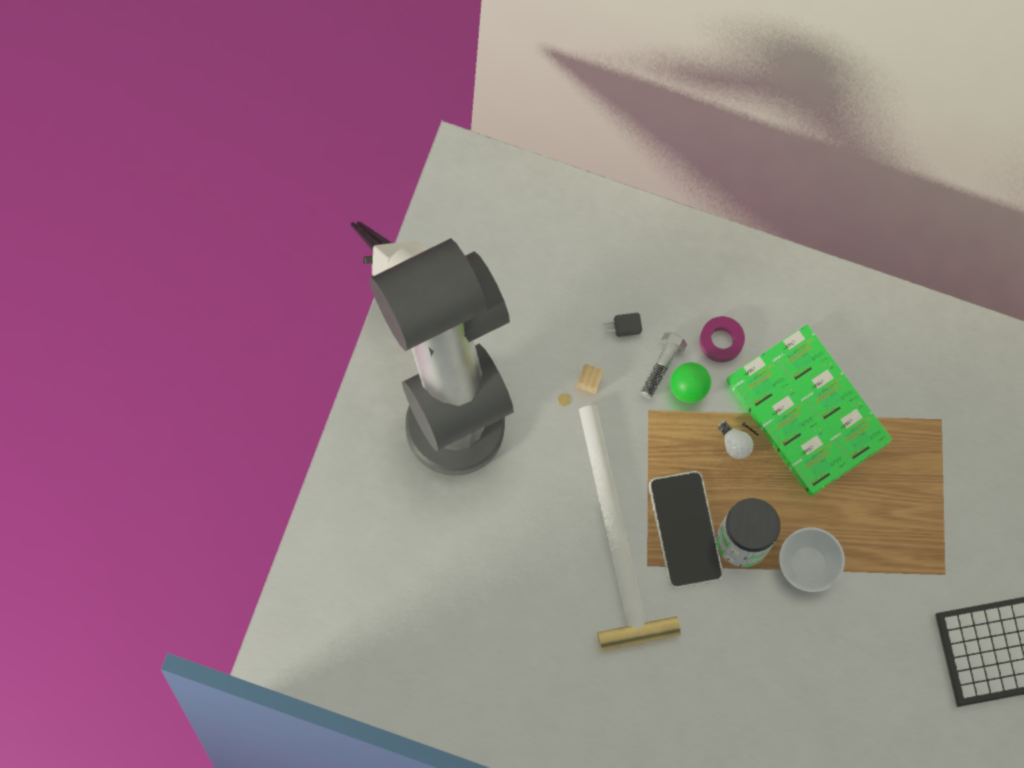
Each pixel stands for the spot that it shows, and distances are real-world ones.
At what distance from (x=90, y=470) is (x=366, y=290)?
542 millimetres

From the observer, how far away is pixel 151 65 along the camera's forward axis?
4473 millimetres

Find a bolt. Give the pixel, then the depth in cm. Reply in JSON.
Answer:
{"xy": [663, 362], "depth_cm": 365.5}

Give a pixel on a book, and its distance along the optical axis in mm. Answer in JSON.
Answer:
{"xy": [808, 410], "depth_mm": 3646}

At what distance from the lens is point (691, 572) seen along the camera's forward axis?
3596 mm

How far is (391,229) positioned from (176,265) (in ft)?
1.189

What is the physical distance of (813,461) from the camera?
362.7cm

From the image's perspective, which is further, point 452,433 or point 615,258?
point 615,258

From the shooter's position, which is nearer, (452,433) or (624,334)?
(452,433)

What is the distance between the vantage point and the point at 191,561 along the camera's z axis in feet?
13.961

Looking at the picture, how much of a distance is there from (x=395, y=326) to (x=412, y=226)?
17.89 inches

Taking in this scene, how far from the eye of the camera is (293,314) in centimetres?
437.1

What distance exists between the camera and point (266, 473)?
429.9cm

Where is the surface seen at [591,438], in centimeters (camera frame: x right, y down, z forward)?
(10.9, 7.5, 362.3)

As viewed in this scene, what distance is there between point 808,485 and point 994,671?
0.354 metres

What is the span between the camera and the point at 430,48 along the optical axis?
4504mm

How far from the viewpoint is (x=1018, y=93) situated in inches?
138.44

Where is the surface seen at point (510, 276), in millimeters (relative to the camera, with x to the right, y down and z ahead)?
(-2, -151, 3704)
